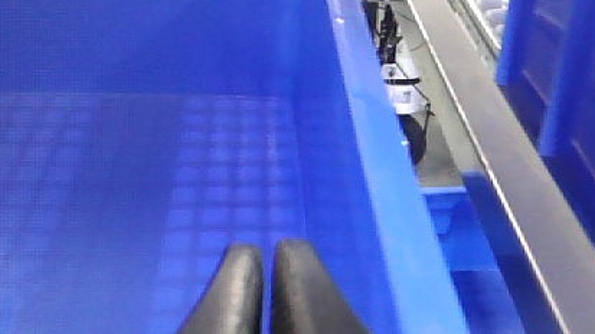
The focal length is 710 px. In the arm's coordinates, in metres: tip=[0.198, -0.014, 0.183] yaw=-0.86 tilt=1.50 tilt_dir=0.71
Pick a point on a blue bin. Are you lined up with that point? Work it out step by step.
Blue bin: at (41, 187)
Going straight down, the gripper lands: below the image
Gap right in the image ≈ -0.141 m
Gap up in the image ≈ 0.299 m
Image right, in the arm's axes = (cos(yaw), sin(yaw)) = (cos(-0.86), sin(-0.86)) = (0.652, -0.758)
Image up, in the arm's axes = (-sin(yaw), cos(yaw)) = (0.758, 0.652)
Move = gap right · image right + gap up · image up = -0.141 · (0.652, -0.758) + 0.299 · (0.758, 0.652) = (0.135, 0.302) m
Target = tip + move = (0.198, -0.014) + (0.135, 0.302) = (0.333, 0.288) m
Length of the move = √(0.135² + 0.302²) = 0.331 m
Lined up (within 0.02 m)? 0.331 ≥ 0.02, so no
